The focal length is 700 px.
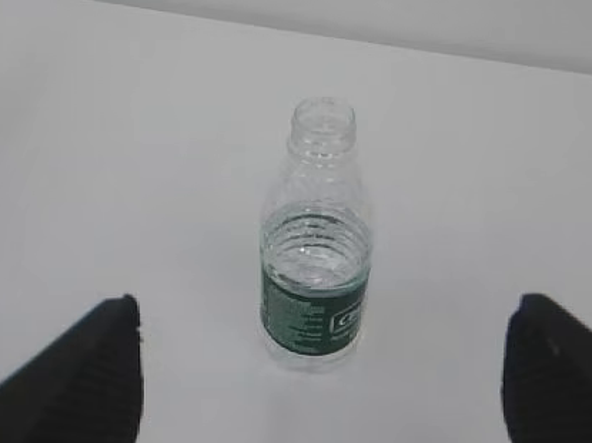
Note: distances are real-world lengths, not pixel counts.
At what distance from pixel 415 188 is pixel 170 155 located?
189 mm

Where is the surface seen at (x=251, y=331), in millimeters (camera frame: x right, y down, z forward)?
(-27, 67, 437)

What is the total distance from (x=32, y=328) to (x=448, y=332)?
254 millimetres

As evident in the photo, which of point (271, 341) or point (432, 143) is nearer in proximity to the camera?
point (271, 341)

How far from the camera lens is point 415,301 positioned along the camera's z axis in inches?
17.96

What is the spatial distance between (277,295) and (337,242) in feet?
0.154

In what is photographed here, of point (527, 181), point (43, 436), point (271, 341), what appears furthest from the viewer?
point (527, 181)

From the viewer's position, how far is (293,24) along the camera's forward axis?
0.687 m

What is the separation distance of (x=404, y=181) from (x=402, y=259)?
0.254 ft

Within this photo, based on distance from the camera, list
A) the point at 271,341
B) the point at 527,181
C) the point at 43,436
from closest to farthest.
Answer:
the point at 43,436, the point at 271,341, the point at 527,181

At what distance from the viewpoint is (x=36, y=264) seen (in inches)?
18.42

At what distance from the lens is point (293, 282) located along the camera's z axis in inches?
14.03

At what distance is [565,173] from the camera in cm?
54.0

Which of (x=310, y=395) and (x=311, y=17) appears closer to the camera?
(x=310, y=395)

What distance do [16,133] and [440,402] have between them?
0.374m

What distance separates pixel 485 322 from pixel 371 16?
1.124ft

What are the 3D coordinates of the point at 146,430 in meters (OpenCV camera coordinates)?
(-0.081, 0.113, 0.394)

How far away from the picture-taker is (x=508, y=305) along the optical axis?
1.491ft

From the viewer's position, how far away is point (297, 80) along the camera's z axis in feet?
1.999

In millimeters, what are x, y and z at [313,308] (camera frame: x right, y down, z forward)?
(9, 45, 365)

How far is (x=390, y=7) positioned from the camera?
650mm

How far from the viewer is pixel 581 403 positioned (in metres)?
0.090

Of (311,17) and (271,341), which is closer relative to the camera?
(271,341)
